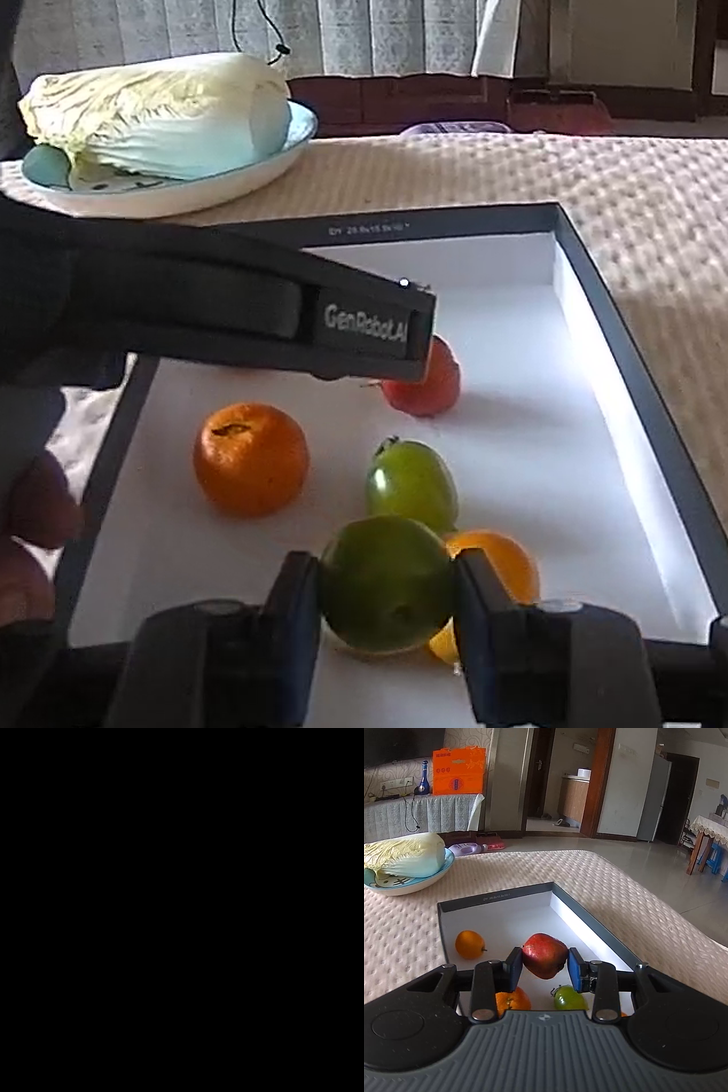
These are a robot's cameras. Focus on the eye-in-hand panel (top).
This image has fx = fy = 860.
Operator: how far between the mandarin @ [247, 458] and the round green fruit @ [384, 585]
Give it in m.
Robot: 0.149 m.
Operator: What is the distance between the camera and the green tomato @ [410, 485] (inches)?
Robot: 10.1 in.
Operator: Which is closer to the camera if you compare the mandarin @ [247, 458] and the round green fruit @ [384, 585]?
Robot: The round green fruit.
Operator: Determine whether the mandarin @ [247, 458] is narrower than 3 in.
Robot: Yes.
